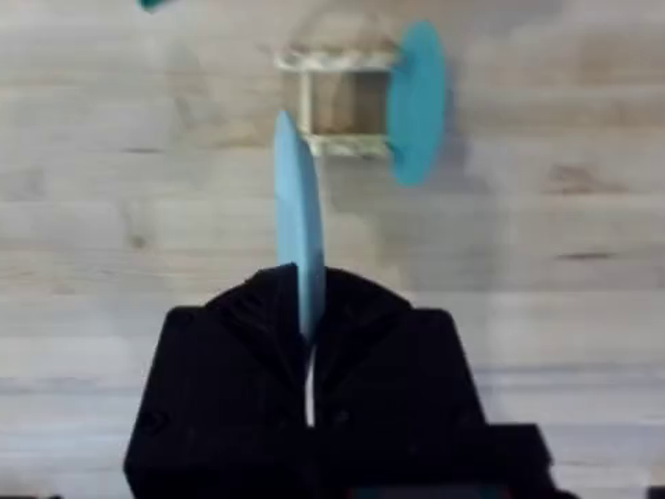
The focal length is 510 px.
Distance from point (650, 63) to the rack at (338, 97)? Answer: approximately 25.0 cm
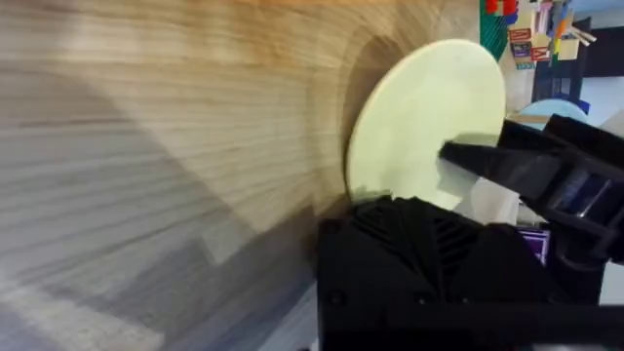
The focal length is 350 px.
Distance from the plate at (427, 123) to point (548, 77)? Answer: approximately 198.3 cm
